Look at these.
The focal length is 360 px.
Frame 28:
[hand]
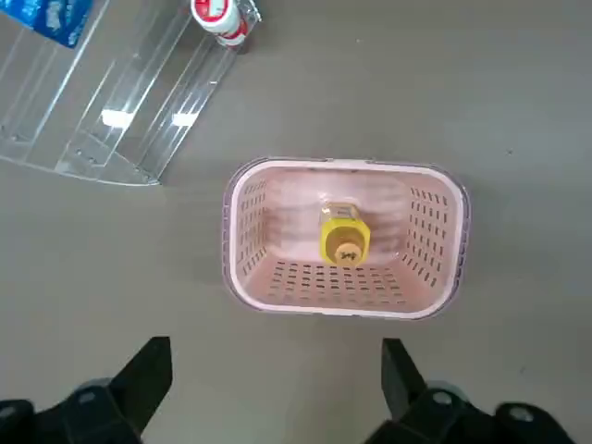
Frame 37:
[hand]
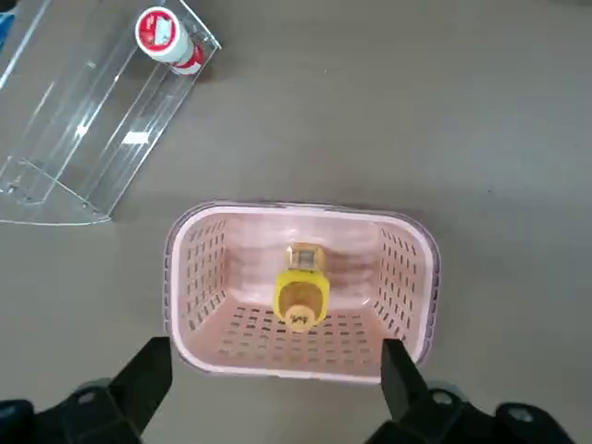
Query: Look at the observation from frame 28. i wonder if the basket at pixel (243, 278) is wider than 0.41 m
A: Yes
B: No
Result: B: No
